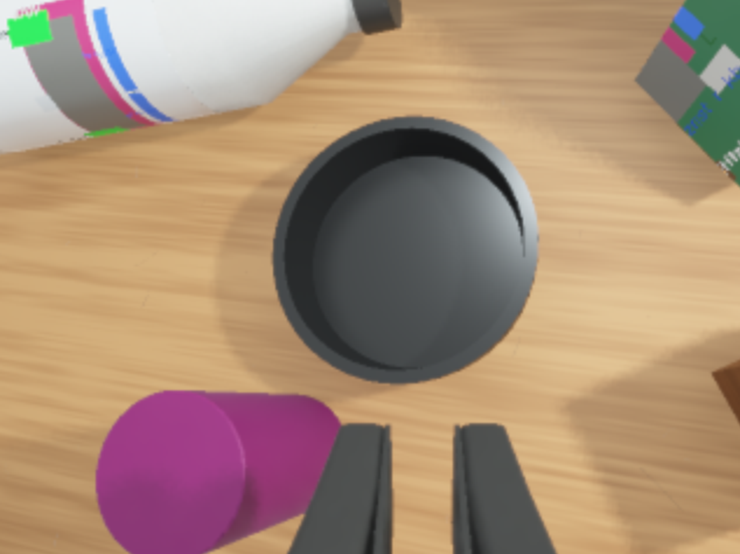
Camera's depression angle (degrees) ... 69
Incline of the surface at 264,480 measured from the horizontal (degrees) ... 90
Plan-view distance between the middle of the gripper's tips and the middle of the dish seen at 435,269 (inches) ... 2.9
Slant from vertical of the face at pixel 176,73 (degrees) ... 29
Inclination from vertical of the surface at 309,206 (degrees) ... 6
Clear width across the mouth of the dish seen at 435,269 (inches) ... 3.5
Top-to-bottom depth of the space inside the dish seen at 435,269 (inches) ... 0.9
